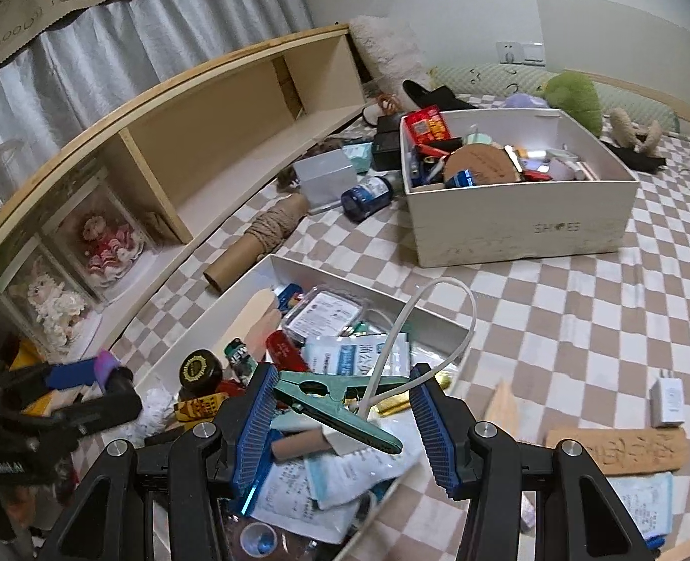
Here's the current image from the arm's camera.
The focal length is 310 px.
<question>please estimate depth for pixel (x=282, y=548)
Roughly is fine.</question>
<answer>148 millimeters</answer>
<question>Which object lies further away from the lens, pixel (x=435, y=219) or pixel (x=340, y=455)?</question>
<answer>Pixel (x=435, y=219)</answer>
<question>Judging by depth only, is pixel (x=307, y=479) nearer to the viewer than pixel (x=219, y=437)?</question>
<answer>No</answer>
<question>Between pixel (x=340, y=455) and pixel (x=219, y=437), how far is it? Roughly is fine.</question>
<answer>162 millimeters</answer>
